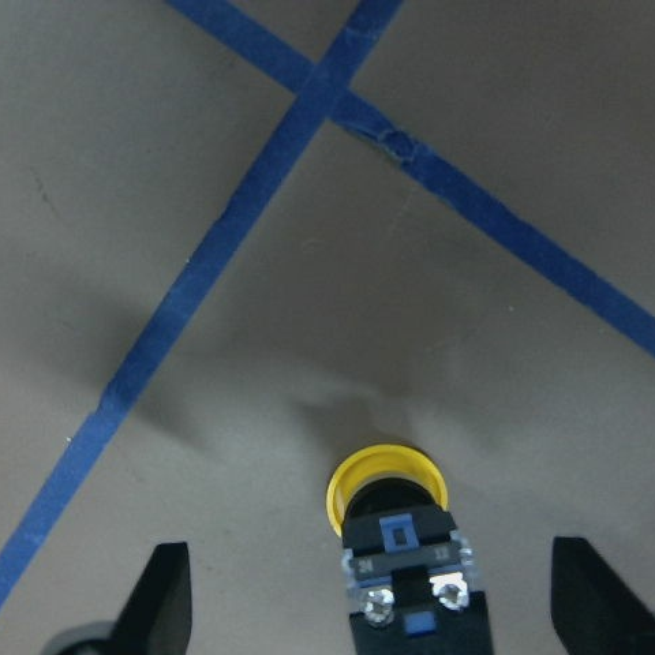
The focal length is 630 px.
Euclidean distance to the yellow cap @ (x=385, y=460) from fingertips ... 44 millimeters
